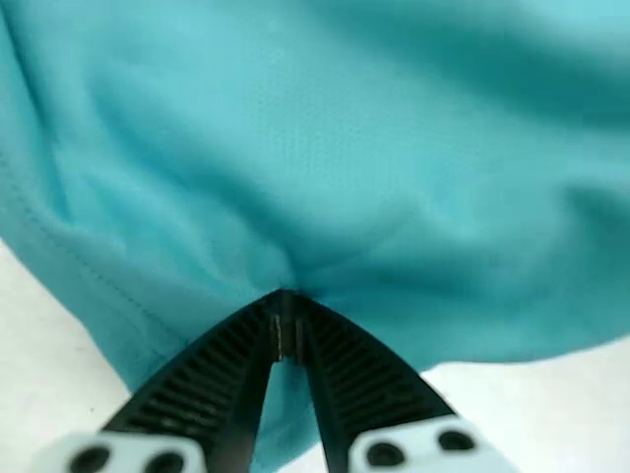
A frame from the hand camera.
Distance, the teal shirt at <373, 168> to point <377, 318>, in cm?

4.0 centimeters

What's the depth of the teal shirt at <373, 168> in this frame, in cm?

10.9 centimeters

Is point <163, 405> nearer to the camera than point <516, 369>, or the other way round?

Point <163, 405>

